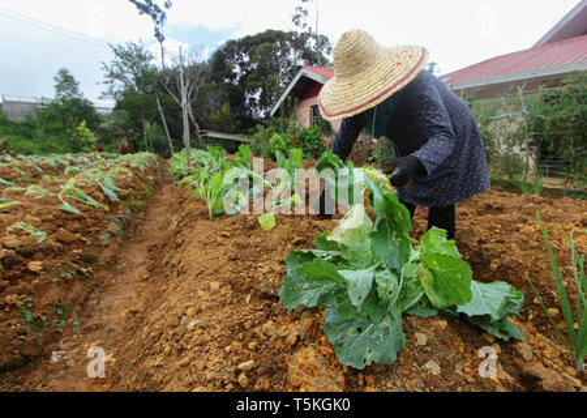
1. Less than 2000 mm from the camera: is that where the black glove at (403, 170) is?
yes
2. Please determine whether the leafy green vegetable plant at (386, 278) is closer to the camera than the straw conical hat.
yes
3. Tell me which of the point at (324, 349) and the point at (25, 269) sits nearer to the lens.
the point at (324, 349)
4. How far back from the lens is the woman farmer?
1224 mm
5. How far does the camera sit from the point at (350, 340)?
706 mm
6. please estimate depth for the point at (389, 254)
726 mm
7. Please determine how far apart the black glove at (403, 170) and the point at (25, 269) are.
1435 mm
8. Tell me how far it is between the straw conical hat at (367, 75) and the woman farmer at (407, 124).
263 mm
